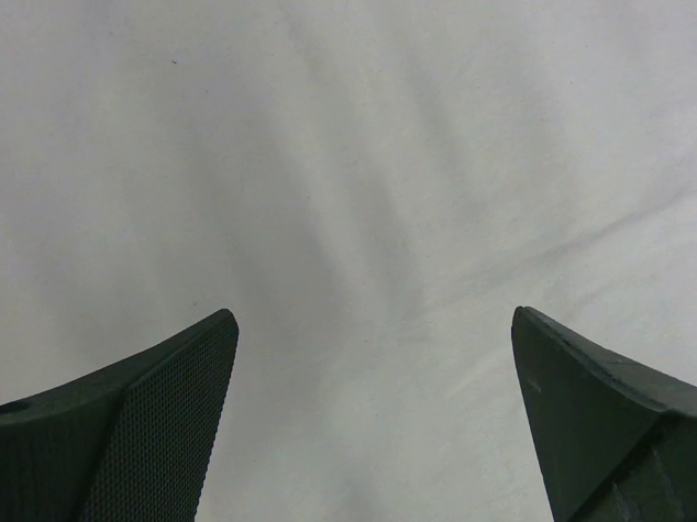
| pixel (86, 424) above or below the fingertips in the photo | below |
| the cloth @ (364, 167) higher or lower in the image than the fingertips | higher |
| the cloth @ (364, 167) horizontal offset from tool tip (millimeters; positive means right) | -5 |
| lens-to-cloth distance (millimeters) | 247 |
